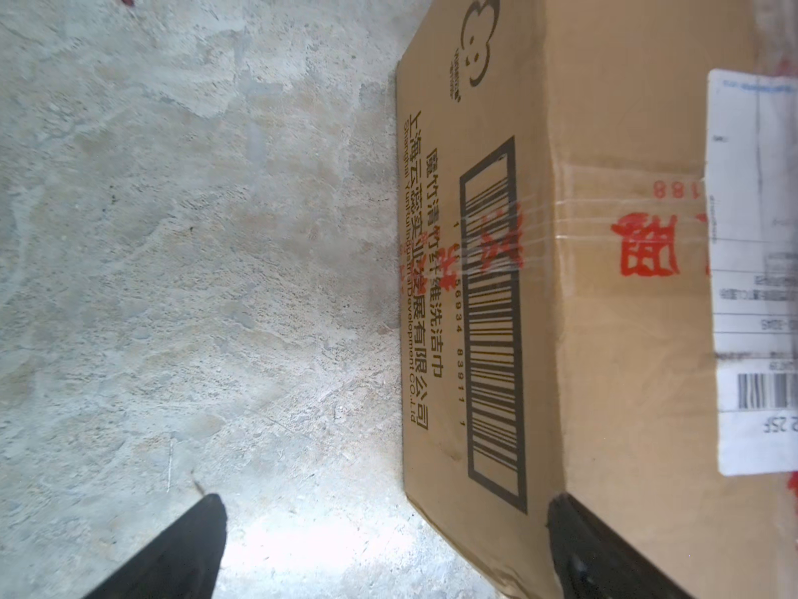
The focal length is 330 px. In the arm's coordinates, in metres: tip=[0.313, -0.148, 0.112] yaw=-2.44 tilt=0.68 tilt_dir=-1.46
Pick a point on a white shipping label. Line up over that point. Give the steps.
White shipping label: pixel (759, 156)
Going straight down, the gripper lands at: (304, 430)
Error right in the image ~ 0.140 m
Error up in the image ~ 0.111 m
Image right, in the arm's axes = (cos(yaw), sin(yaw)) = (cos(-2.44), sin(-2.44)) = (-0.764, -0.645)
Image up, in the arm's axes = (-sin(yaw), cos(yaw)) = (0.645, -0.764)
Move = error right * image right + error up * image up = 0.140 * (-0.764, -0.645) + 0.111 * (0.645, -0.764) = (-0.035, -0.175) m
Target = tip + move = (0.313, -0.148) + (-0.035, -0.175) = (0.278, -0.323) m
Distance to move = sqrt((-0.035)**2 + (-0.175)**2) = 0.178 m
Already lined up (within 0.02 m)? 0.178 >= 0.02, so no
